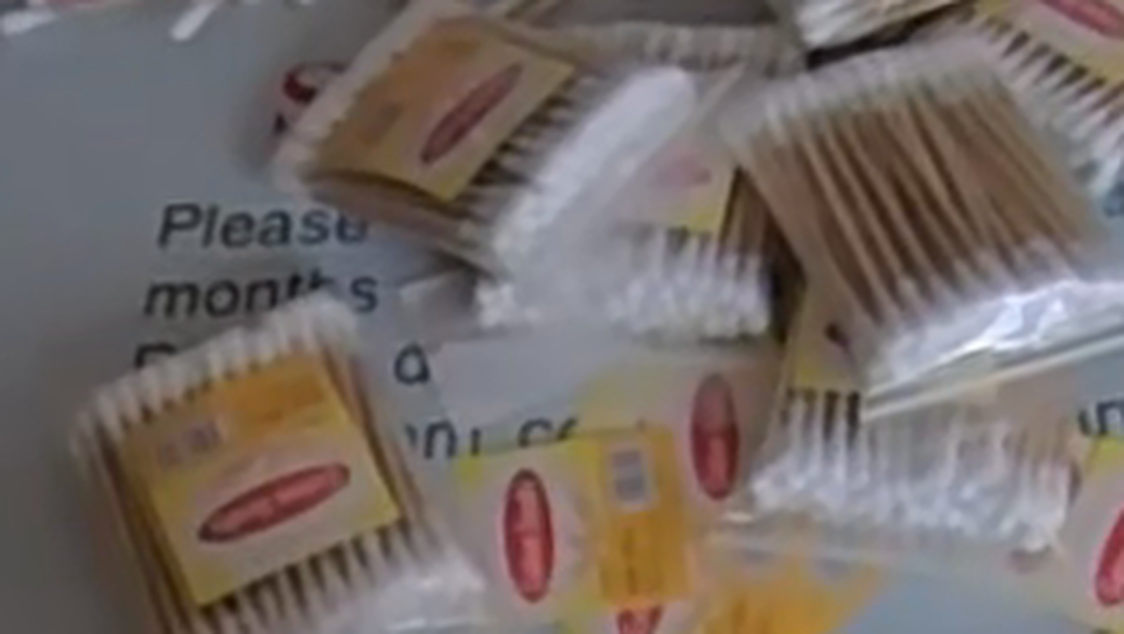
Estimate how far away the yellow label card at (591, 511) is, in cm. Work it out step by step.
Edges: (468, 546), (694, 502)
True size ≈ 4.4 cm
Size in the image = √((694 - 468)² + (546 - 502)²) = 230 px
Focal length ≈ 2220 px
Distance = focal length × true size / size in the image = 2220 × 4.4 / 230 = 42.5 cm
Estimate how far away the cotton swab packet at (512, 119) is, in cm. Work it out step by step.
Edges: (279, 168), (696, 92)
True size ≈ 8.8 cm
Size in the image = √((696 - 279)² + (168 - 92)²) = 424 px
Distance = focal length × true size / size in the image = 2220 × 8.8 / 424 = 46.1 cm
